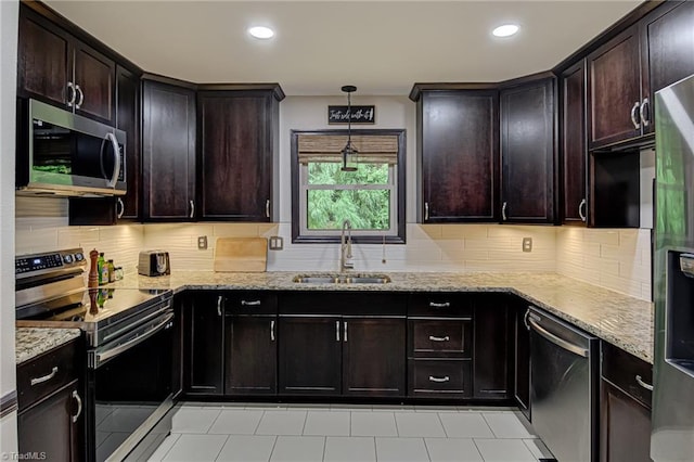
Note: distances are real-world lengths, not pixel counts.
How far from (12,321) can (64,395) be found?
579 millimetres

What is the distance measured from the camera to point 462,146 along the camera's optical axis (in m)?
3.32

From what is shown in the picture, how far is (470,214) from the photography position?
10.9ft

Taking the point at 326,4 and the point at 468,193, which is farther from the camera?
the point at 468,193

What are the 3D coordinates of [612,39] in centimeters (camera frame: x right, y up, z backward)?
(140, 101, -236)

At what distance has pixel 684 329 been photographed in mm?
1314

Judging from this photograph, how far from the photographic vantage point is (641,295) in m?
2.52

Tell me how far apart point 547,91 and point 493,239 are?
1195 millimetres

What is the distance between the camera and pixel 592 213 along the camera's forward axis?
2.61m

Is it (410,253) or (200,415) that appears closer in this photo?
(200,415)

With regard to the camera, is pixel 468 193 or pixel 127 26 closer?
pixel 127 26

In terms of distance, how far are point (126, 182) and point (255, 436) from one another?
1.77m

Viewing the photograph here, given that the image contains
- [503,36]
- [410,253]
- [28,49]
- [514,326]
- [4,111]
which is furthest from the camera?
[410,253]

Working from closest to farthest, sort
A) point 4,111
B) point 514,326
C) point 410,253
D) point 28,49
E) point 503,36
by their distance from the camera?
point 4,111 < point 28,49 < point 503,36 < point 514,326 < point 410,253

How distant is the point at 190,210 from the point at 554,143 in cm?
264

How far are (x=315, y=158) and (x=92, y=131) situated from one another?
1774mm

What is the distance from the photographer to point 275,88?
3.33 m

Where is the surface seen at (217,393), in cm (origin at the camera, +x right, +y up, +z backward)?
(-89, -111, -305)

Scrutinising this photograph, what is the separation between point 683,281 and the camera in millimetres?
1312

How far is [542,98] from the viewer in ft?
10.1

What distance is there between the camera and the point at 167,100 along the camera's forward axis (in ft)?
10.5

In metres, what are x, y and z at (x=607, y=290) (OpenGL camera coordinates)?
(1.66, -0.38, -2.83)

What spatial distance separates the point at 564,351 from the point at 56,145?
257cm
